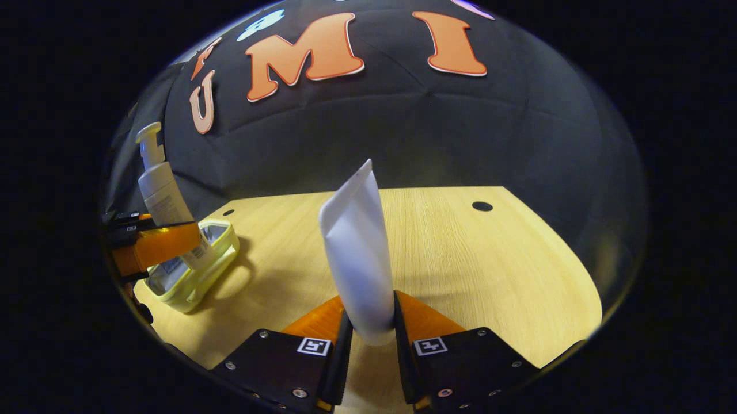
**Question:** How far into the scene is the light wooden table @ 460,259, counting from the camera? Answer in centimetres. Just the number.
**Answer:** 25.6

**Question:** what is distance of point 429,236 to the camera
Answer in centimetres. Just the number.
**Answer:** 32.0

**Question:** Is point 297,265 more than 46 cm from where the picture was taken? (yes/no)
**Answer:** No

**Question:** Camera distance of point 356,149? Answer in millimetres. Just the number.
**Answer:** 459

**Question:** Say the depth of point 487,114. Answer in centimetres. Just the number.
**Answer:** 33.5

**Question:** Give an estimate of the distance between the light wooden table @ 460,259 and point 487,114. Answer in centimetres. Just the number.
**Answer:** 40.8

